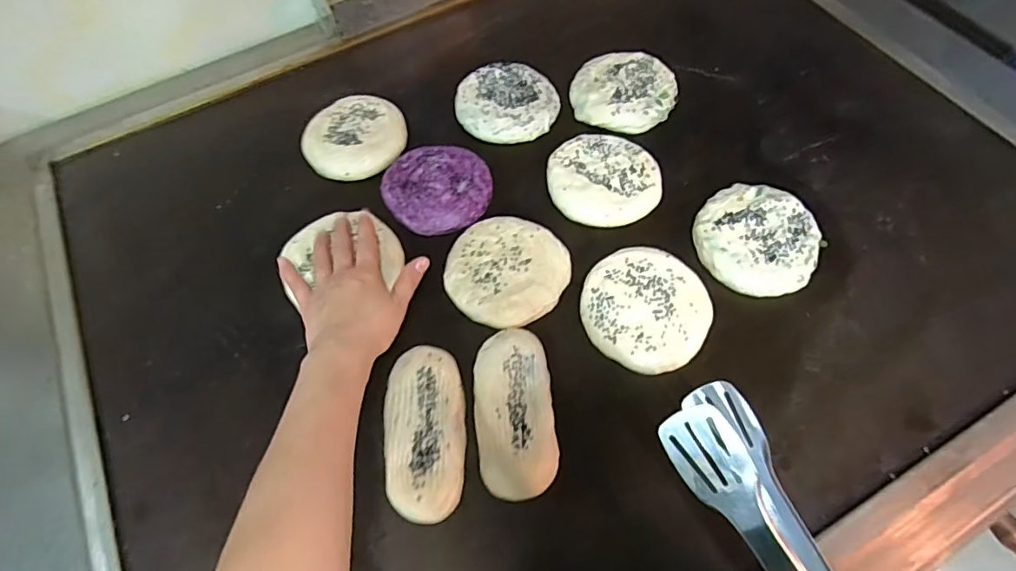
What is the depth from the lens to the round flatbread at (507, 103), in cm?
65.3
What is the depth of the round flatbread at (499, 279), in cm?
53.9
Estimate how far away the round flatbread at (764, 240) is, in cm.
54.3
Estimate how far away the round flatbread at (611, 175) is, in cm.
58.8
